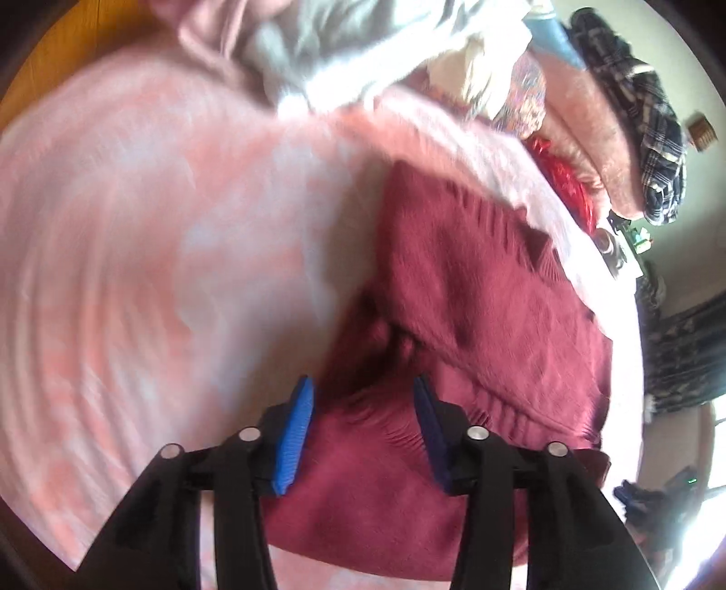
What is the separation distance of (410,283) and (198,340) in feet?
0.501

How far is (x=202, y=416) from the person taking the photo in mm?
143

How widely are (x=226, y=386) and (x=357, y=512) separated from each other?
4.79 inches

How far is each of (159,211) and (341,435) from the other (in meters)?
0.217

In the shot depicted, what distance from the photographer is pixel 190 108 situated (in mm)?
207

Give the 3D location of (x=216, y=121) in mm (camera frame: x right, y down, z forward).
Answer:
(-155, -198, 216)

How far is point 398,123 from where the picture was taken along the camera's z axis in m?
0.324

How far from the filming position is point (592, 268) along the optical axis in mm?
470

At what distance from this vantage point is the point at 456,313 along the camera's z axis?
0.698 feet

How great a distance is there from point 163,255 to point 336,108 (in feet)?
0.906

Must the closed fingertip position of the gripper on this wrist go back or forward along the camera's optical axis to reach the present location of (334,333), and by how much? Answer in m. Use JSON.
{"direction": "forward", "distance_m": 0.065}

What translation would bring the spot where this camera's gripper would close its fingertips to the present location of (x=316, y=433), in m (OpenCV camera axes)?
(-0.028, 0.042, 0.027)

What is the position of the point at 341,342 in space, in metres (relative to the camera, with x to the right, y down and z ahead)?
(-0.014, 0.024, 0.191)

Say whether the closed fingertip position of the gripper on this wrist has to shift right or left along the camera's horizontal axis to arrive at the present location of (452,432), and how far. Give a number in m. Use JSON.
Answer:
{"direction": "right", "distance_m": 0.029}

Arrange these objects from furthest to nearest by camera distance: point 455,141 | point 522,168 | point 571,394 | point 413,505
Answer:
point 522,168, point 455,141, point 571,394, point 413,505

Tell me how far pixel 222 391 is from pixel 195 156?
0.682 ft

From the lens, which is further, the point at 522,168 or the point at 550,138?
the point at 550,138

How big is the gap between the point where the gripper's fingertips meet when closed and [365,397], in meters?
0.055

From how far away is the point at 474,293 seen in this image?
223mm

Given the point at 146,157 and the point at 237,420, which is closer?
the point at 237,420

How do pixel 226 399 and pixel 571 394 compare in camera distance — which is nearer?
pixel 226 399

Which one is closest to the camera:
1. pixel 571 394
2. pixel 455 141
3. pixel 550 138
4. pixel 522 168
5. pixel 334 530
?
pixel 334 530

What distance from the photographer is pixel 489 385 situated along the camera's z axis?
219 mm

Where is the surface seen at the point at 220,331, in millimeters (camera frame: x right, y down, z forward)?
(-92, 15, 164)

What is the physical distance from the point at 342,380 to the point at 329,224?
12.8 cm

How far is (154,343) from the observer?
14.3 cm

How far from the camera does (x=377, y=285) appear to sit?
195mm
